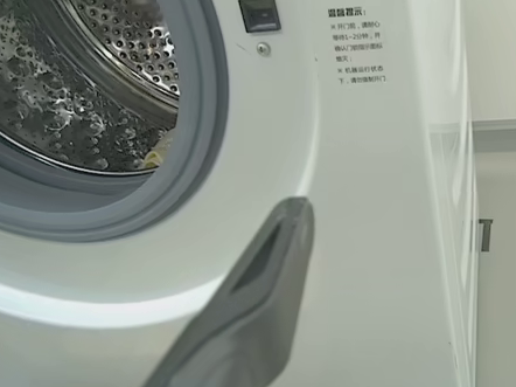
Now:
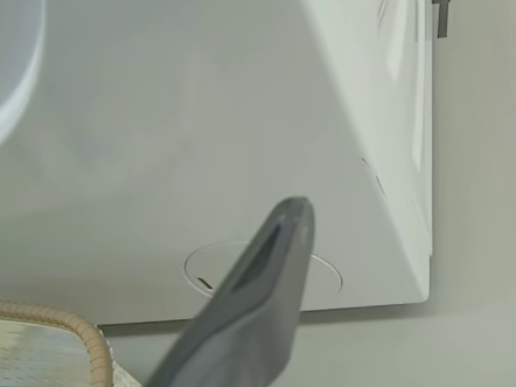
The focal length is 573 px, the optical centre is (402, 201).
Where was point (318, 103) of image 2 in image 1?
[428, 303]
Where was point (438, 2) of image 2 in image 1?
[483, 223]
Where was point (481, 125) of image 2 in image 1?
out of view
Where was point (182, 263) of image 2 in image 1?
out of view
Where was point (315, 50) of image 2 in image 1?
[435, 272]
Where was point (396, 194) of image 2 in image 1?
[461, 372]
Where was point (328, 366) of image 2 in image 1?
out of view
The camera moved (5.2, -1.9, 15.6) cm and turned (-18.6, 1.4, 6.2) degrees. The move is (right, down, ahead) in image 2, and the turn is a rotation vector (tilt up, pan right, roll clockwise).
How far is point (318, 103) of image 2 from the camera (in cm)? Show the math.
In image 1: (428, 303)
Lens distortion: small
Without the rotation = (428, 303) rotated by (18.6, -1.4, -6.2) degrees = (415, 113)
Parallax in x = 415 - 318 = 97 px
Pixels from centre = 415 - 402 = 13 px
Depth = (focal length * move right - pixels from centre * move ahead) / parallax = (573 * 5.2 - 13 * 15.6) / 97 = (2979.6 - 202.8) / 97 = 2776.8 / 97 = 28.6 cm
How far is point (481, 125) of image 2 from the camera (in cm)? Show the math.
In image 1: out of view, so can't triangulate
Depth by eye: about 61.6 cm
